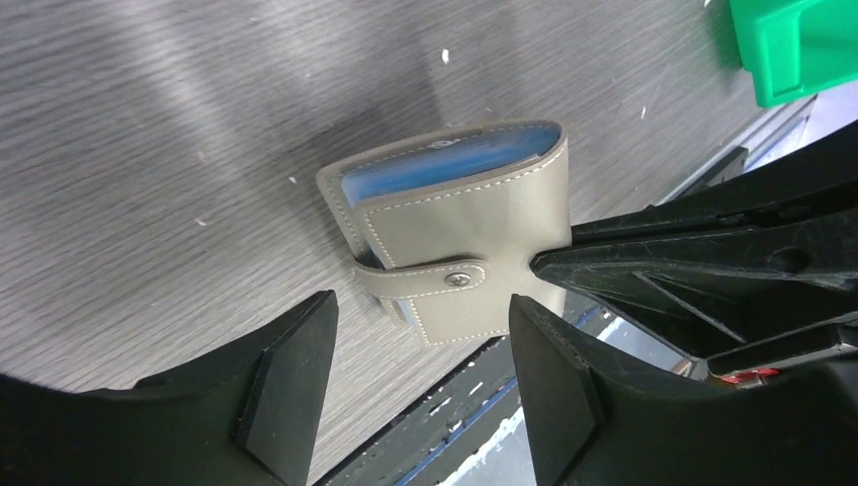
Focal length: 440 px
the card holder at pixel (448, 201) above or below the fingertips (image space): above
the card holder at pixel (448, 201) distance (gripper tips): 34 millimeters
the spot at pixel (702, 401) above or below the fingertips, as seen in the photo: below
